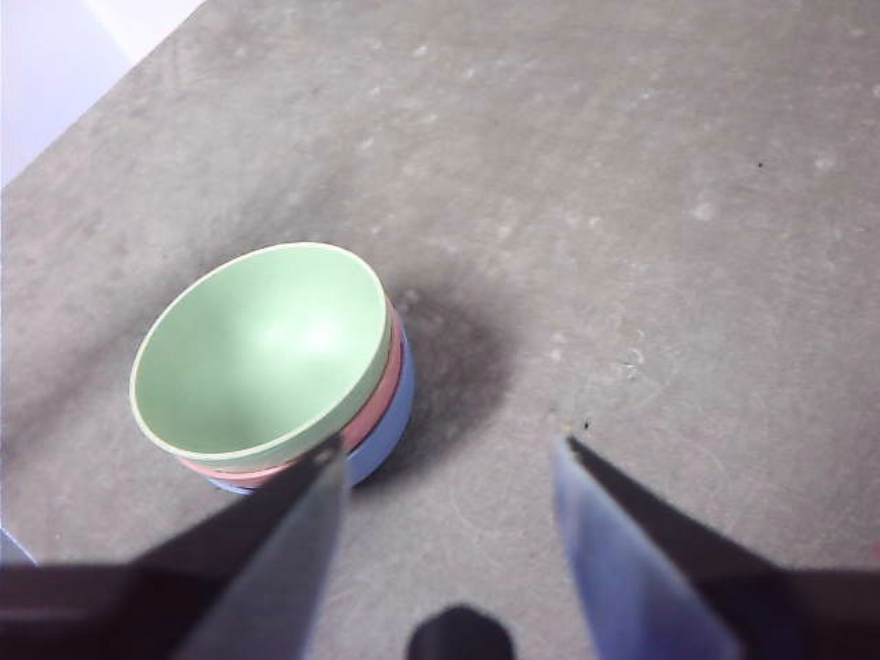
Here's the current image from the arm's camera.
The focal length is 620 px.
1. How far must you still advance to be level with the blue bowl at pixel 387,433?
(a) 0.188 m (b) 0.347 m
(a)
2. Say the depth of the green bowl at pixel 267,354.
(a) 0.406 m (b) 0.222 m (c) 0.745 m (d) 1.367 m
(a)
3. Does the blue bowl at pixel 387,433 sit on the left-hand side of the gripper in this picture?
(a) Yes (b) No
(a)
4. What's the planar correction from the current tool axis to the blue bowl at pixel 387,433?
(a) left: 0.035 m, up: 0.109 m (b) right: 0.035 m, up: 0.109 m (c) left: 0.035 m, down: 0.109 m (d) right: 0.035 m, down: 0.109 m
(c)
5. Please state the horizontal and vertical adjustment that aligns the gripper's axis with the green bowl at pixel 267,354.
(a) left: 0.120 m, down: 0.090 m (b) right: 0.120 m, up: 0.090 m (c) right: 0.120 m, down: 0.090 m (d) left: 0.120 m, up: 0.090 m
(a)
